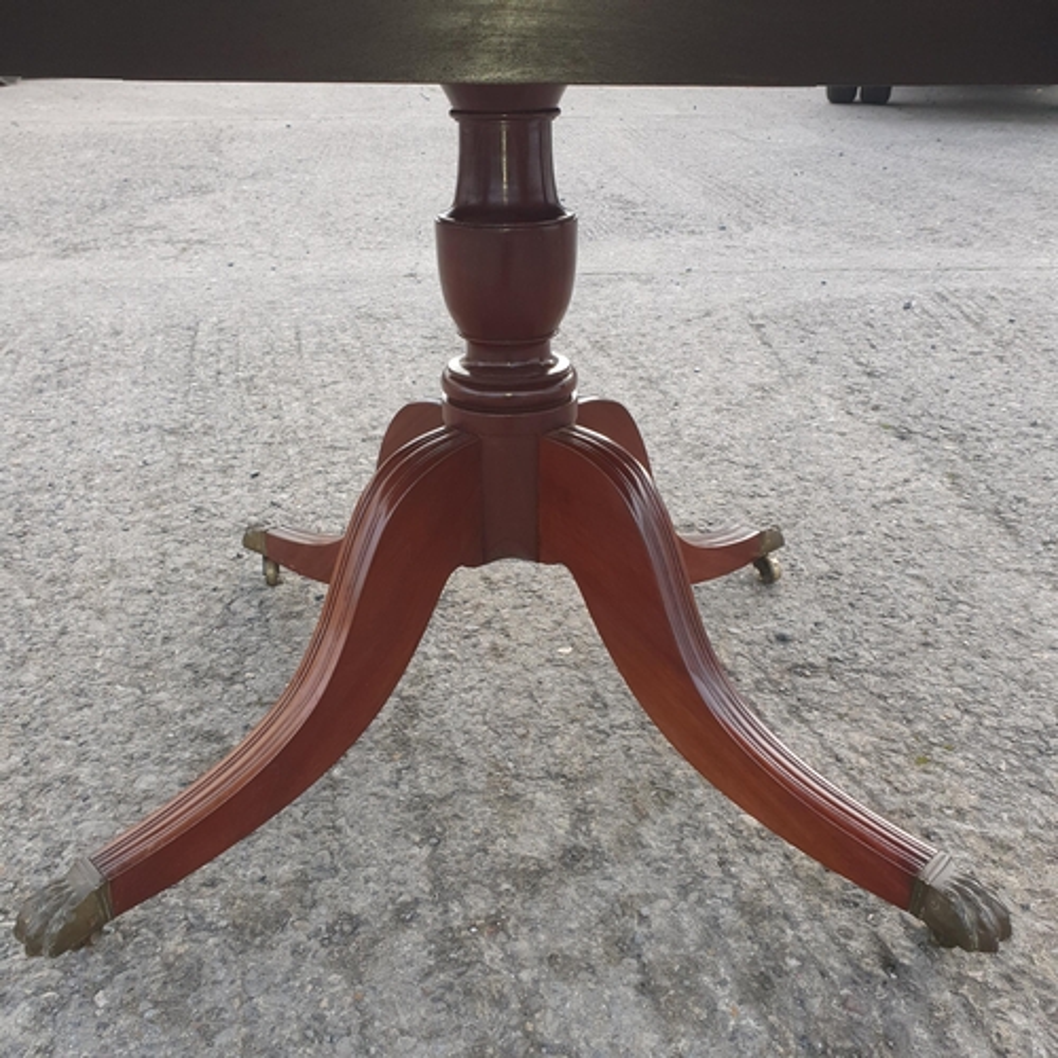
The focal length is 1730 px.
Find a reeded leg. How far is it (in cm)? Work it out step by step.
Position in the image: (705, 701)
Opposite edges: (540, 460), (963, 946)
Span in pixels = √((963 - 540)² + (946 - 460)²) = 644 px
Physical span ≈ 52.3 cm
Depth = focal length × physical span / span in pixels = 1730 × 52.3 / 644 = 140.5 cm
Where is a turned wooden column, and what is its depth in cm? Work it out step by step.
Position in the image: (508, 297)
Opposite edges: (504, 85), (513, 555)
Span in pixels = √((513 - 504)² + (555 - 85)²) = 470 px
Physical span ≈ 38.6 cm
Depth = focal length × physical span / span in pixels = 1730 × 38.6 / 470 = 142.1 cm
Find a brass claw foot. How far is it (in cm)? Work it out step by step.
Position in the image: (959, 908)
Opposite edges: (919, 874), (997, 942)
Span in pixels = √((997 - 919)² + (942 - 874)²) = 103 px
Physical span ≈ 7.8 cm
Depth = focal length × physical span / span in pixels = 1730 × 7.8 / 103 = 131.0 cm
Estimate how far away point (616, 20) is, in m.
1.059
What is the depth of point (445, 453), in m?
1.434
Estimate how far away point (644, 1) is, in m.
1.062
